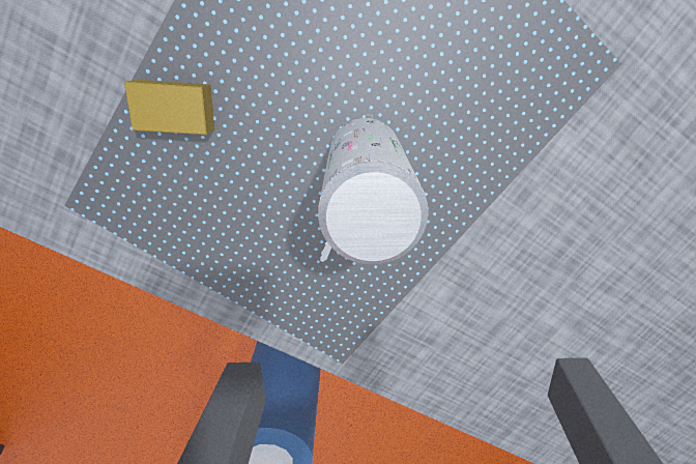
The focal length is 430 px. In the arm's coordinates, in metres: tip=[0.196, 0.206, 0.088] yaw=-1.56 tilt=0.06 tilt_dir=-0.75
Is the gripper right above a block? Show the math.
Block: at (170, 107)
Spot straight below the gripper: (385, 248)
Error right in the image ≈ -0.133 m
Error up in the image ≈ 0.053 m
Image right, in the arm's axes = (cos(yaw), sin(yaw)) = (cos(-1.56), sin(-1.56)) = (0.011, -1.000)
Image up, in the arm's axes = (-sin(yaw), cos(yaw)) = (1.000, 0.011)
Move = error right × image right + error up × image up = -0.133 × (0.011, -1.000) + 0.053 × (1.000, 0.011) = (0.052, 0.134) m
Goal = tip + move = (0.196, 0.206) + (0.052, 0.134) = (0.248, 0.340) m
Distance to move = √(0.052² + 0.134²) = 0.144 m
Lined up (within 0.02 m)? 0.144 ≥ 0.02, so no
